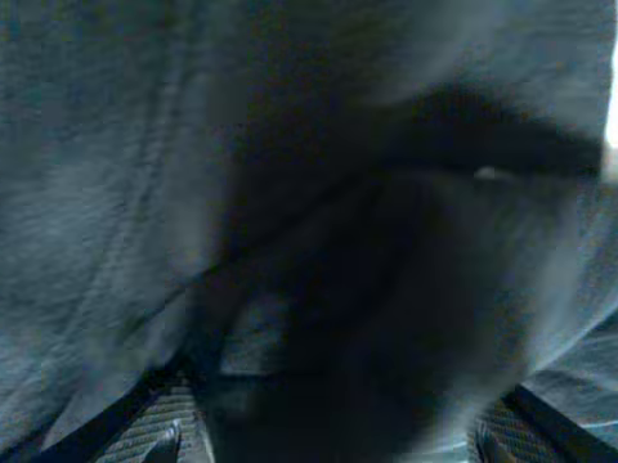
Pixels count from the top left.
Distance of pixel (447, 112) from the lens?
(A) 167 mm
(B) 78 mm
B
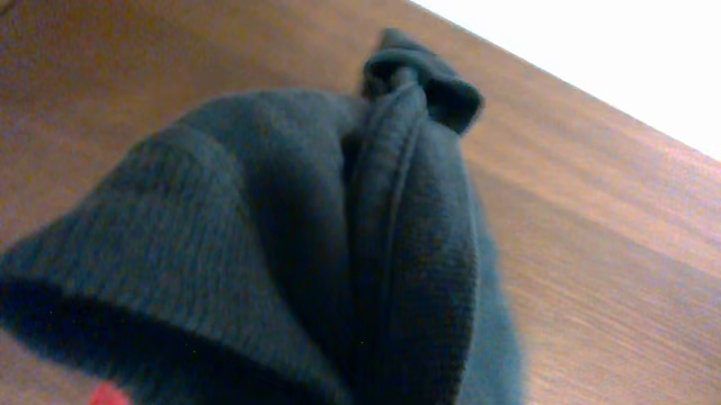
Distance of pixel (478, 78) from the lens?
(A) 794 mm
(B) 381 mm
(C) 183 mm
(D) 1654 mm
B
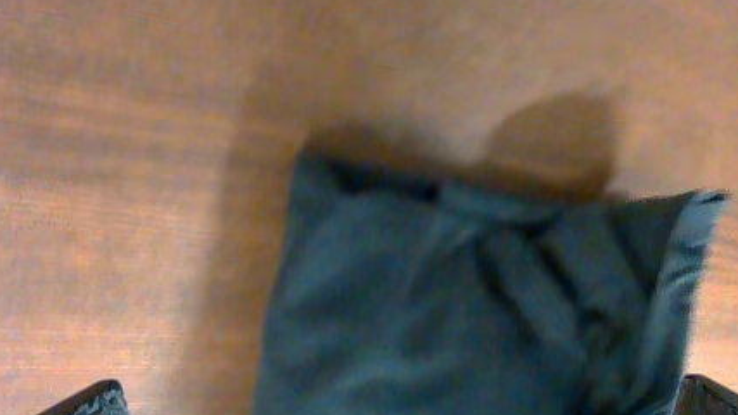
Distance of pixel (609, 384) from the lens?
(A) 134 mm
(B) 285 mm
B
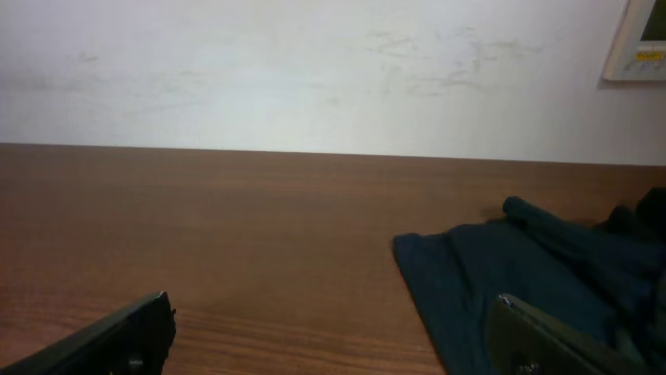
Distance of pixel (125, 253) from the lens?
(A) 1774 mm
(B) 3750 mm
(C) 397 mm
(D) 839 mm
C
